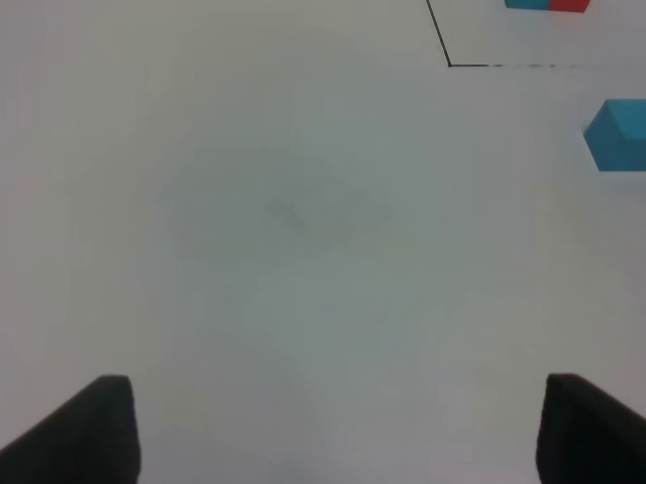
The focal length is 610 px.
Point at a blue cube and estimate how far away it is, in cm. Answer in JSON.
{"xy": [616, 136], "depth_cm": 44.7}
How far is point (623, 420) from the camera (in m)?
0.097
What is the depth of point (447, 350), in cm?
36.8
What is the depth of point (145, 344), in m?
0.350
